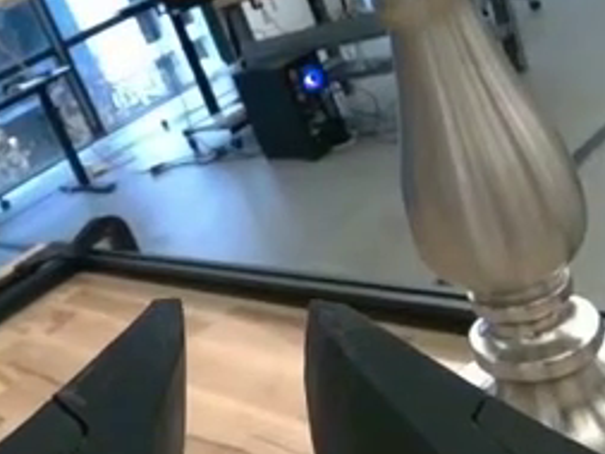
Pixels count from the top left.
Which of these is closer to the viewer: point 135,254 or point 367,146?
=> Point 135,254
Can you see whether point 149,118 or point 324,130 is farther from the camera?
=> Point 149,118
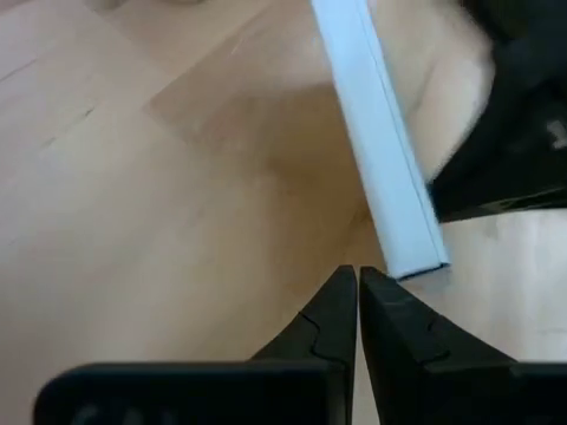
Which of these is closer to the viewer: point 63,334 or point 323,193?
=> Point 63,334
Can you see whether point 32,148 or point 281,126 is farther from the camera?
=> Point 281,126
